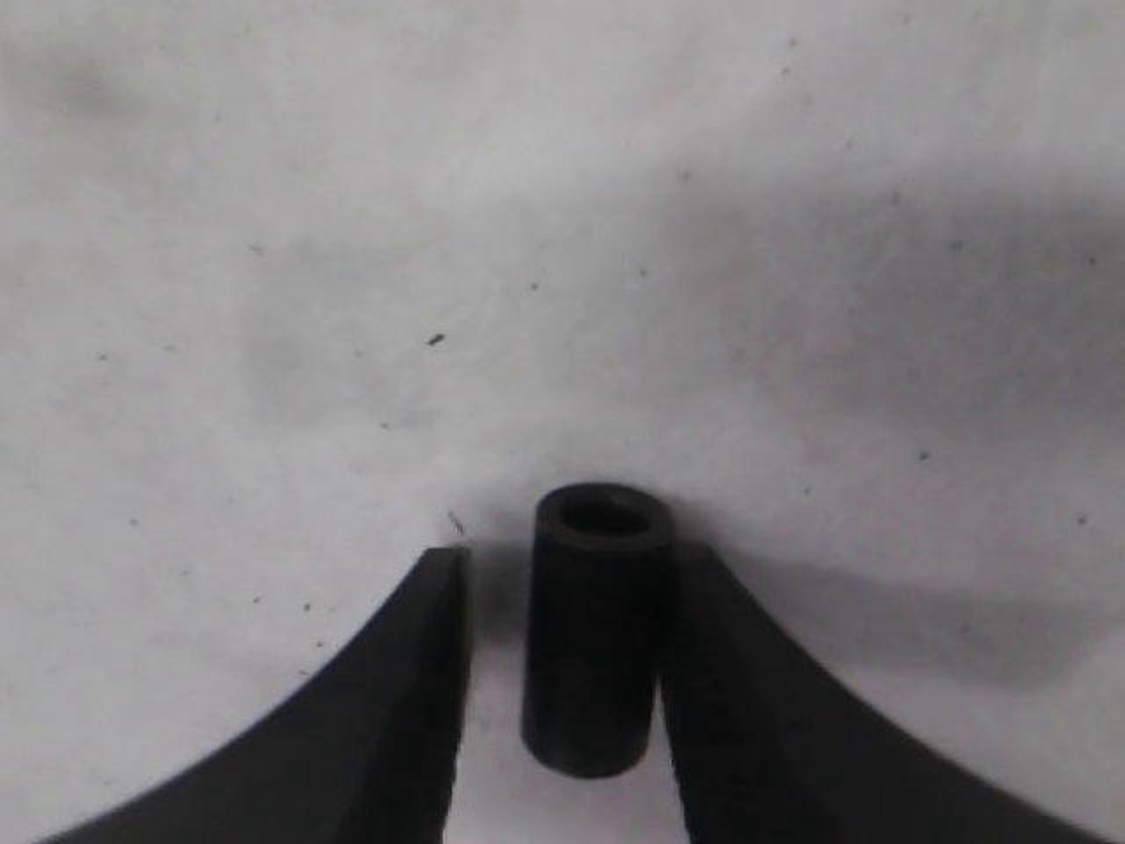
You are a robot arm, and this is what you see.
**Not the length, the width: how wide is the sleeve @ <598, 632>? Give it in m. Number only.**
0.018

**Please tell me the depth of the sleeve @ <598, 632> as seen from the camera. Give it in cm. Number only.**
10.2

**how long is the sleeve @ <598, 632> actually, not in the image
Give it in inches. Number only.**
1.5

